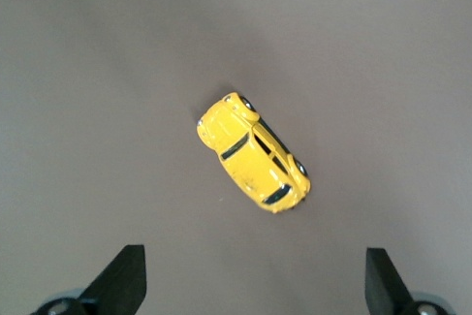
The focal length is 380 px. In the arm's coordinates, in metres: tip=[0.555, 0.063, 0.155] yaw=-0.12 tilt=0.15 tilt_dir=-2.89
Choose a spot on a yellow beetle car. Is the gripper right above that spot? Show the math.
Yellow beetle car: at (254, 156)
Spot straight below the gripper: (292, 163)
Gap right in the image ≈ -0.027 m
Gap up in the image ≈ 0.010 m
Image right, in the arm's axes = (cos(yaw), sin(yaw)) = (cos(-0.12), sin(-0.12)) = (0.993, -0.120)
Image up, in the arm's axes = (-sin(yaw), cos(yaw)) = (0.120, 0.993)
Move = gap right * image right + gap up * image up = -0.027 * (0.993, -0.120) + 0.010 * (0.120, 0.993) = (-0.026, 0.013) m
New position = tip + move = (0.555, 0.063) + (-0.026, 0.013) = (0.529, 0.076) m
Distance to move = sqrt((-0.026)^2 + 0.013^2) = 0.029 m
Lined up (within 0.02 m)? 0.029 >= 0.02, so no
